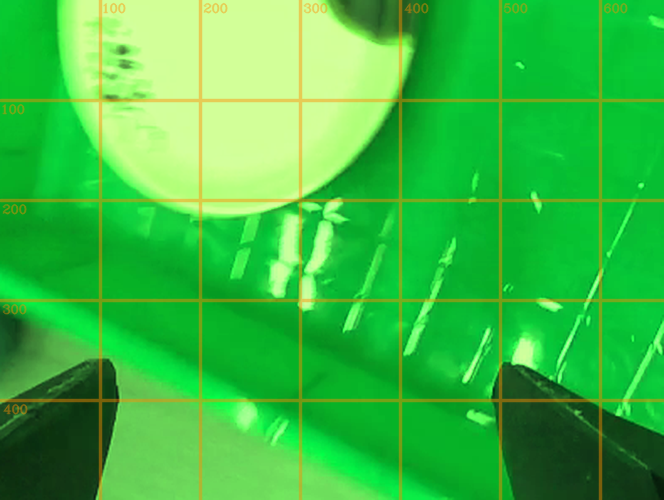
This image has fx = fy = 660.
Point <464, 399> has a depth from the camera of 25.3 centimetres.
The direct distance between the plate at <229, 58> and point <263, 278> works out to 8.8 centimetres.
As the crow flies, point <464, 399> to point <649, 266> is 8.2 centimetres.
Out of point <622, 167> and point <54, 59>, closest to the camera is point <622, 167>.
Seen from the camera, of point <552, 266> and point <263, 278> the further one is point <263, 278>.
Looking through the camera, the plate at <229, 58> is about 25.6 centimetres away.
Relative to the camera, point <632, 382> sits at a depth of 23.1 centimetres.
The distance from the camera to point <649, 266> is 22.5 centimetres.
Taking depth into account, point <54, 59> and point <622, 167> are 23.9 centimetres apart.
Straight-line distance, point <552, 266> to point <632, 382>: 5.0 centimetres.
